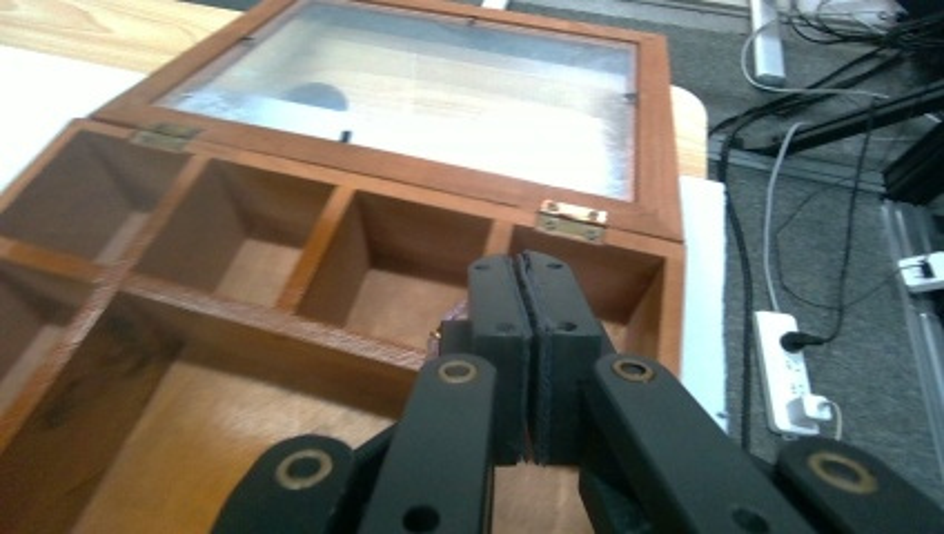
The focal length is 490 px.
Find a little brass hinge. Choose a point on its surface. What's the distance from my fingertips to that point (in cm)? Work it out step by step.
Where the fingertips would meet: at (509, 294), depth ≈ 11.2 cm
Little brass hinge: at (564, 219), depth ≈ 18.5 cm
Forward = object depth − fingertip depth = 18.5 − 11.2 = 7.3 cm
Right of the fingertips ≈ 2.7 cm
Down from the fingertips ≈ -2.5 cm
Total distance = √(forward² + right² + down²) = √(7.3² + 2.7² + (-2.5)²) = 8.2 cm
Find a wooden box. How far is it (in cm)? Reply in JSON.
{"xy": [237, 256], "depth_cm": 22.8}
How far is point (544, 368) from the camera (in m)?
0.078
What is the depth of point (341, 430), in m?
0.190
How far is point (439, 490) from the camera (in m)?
0.050
